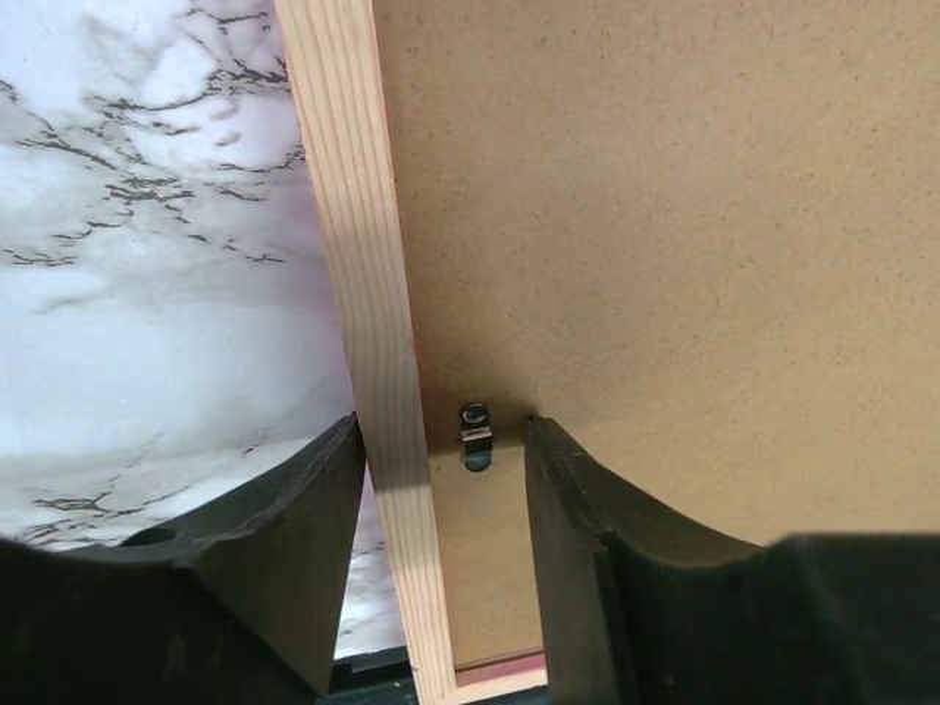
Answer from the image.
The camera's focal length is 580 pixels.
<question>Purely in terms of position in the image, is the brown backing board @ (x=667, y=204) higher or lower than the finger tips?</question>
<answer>higher</answer>
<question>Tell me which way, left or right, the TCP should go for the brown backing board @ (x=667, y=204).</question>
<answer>right</answer>
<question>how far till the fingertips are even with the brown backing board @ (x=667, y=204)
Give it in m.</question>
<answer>about 0.029 m</answer>
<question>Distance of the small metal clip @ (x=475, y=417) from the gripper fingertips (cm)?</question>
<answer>about 0.8 cm</answer>
